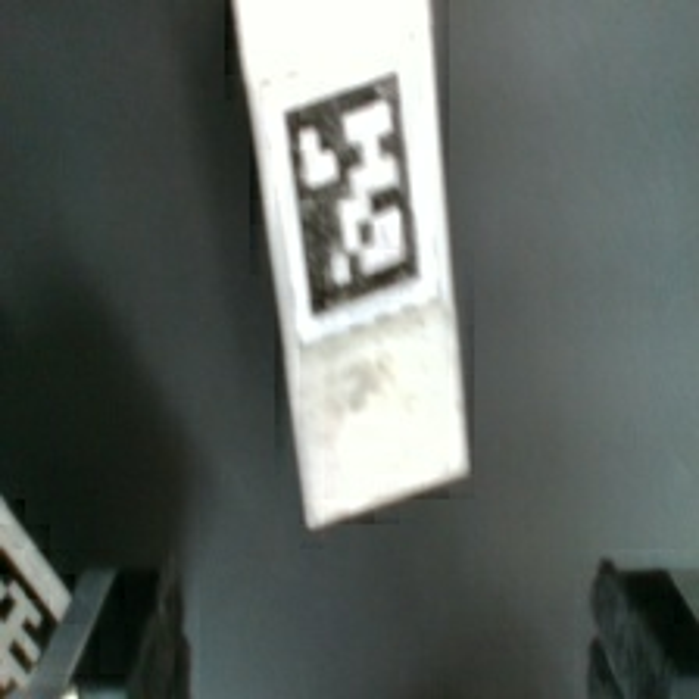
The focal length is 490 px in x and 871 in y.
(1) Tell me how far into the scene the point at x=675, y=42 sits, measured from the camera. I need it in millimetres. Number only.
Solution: 117
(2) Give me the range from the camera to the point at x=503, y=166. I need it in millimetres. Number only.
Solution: 117
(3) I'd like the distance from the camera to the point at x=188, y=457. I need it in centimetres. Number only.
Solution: 11.9
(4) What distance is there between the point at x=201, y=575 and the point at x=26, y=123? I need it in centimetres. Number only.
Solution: 7.0
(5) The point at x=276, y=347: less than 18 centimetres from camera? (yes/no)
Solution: Yes.
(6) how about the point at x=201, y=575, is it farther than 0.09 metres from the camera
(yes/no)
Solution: Yes.
